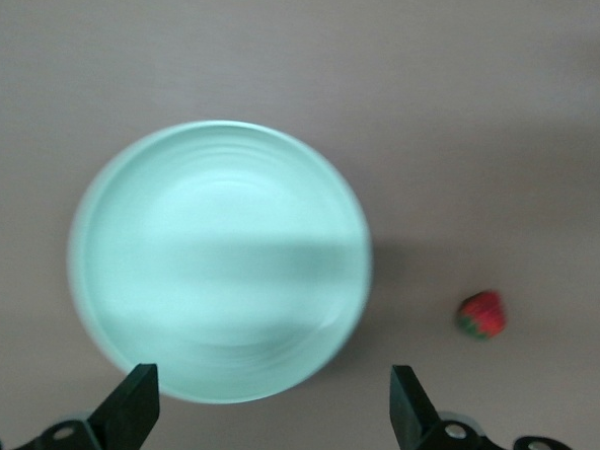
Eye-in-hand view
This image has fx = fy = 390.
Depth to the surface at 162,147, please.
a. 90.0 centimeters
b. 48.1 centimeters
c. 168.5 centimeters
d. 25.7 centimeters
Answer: d
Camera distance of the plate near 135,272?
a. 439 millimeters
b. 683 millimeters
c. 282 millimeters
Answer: c
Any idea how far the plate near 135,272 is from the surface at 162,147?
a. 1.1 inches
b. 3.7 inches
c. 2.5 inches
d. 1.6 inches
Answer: b
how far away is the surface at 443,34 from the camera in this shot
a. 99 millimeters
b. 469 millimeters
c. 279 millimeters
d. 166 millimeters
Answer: c
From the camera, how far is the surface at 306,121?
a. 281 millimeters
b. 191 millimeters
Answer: a
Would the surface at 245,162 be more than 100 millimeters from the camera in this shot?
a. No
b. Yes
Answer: b
